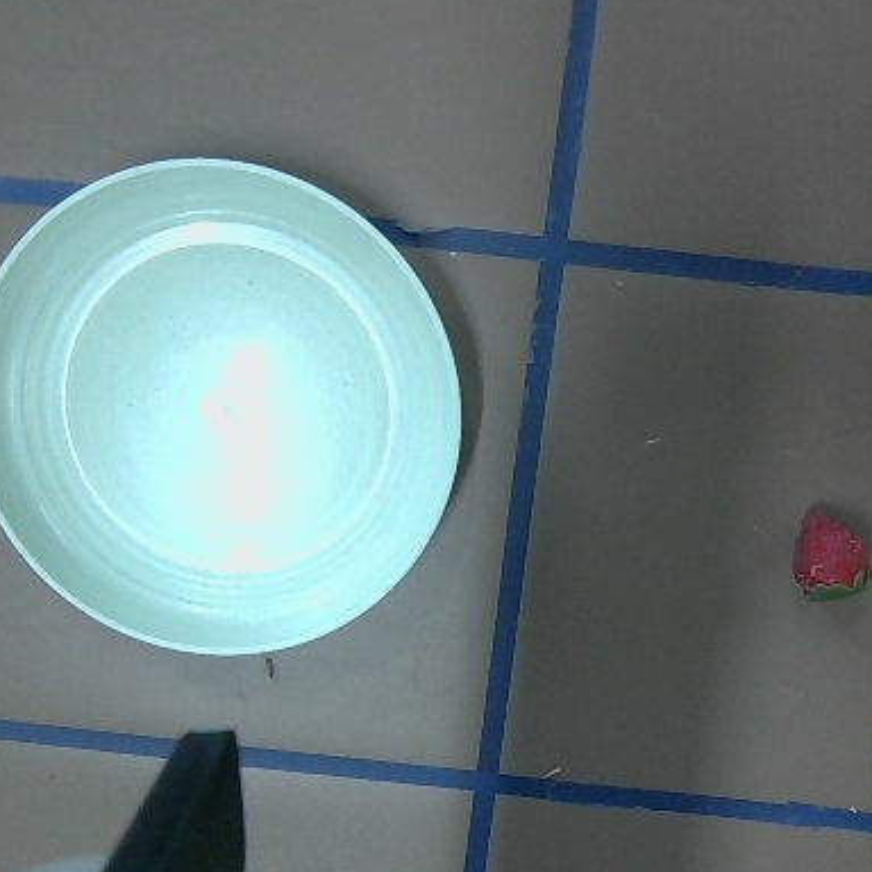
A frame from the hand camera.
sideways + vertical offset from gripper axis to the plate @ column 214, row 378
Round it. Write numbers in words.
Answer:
Thirteen centimetres left, three centimetres up
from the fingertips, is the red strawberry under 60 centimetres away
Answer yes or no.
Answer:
Yes
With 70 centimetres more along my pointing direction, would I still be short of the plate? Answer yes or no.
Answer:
No
